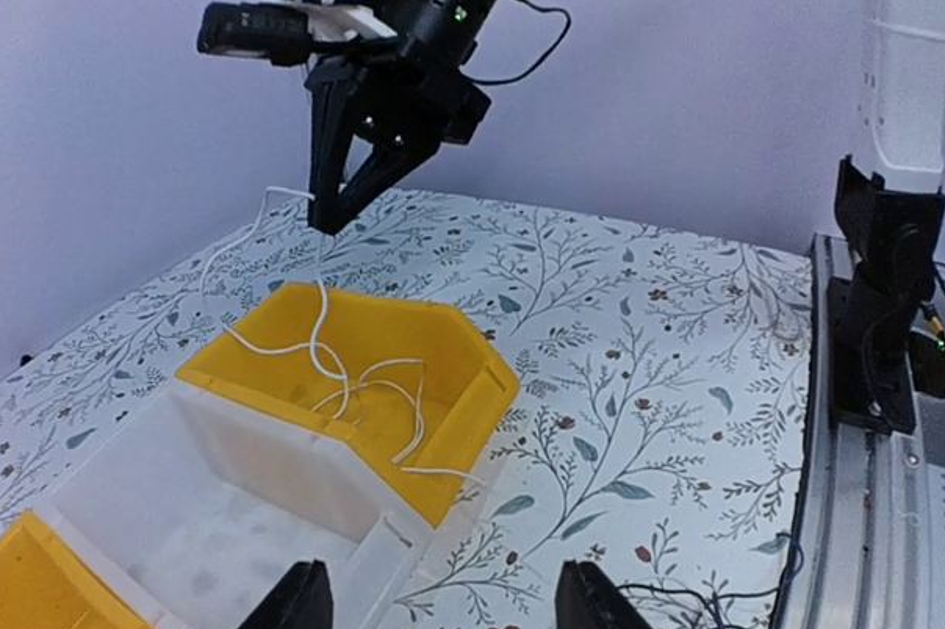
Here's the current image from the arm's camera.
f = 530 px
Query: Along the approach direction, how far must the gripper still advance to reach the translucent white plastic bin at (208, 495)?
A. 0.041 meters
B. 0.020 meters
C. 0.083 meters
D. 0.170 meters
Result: D
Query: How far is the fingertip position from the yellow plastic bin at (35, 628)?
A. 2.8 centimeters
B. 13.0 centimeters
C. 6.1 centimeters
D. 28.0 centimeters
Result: D
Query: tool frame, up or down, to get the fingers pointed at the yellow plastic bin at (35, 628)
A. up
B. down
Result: B
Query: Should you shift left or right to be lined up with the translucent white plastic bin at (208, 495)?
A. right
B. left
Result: B
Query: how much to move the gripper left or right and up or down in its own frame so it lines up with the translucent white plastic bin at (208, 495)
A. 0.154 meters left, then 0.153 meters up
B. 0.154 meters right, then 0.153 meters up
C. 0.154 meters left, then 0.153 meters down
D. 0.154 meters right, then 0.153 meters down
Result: C
